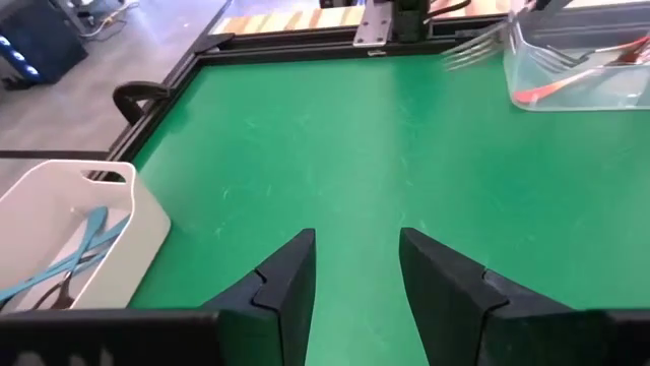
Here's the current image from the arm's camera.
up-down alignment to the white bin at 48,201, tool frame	8.2 centimetres down.
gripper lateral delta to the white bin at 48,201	31.8 centimetres to the left.
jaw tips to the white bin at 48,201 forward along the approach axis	23.2 centimetres.
